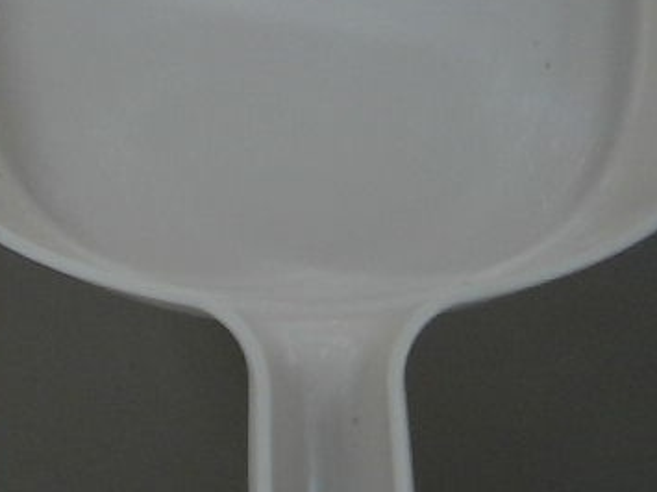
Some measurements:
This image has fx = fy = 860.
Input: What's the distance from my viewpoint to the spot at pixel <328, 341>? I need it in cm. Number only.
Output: 17.3
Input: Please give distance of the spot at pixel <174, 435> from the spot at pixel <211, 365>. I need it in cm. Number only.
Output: 3.2
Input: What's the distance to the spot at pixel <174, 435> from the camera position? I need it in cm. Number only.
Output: 35.3
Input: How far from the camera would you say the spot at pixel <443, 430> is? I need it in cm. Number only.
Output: 37.6
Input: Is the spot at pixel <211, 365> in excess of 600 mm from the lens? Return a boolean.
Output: false
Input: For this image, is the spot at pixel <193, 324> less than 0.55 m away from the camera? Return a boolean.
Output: true
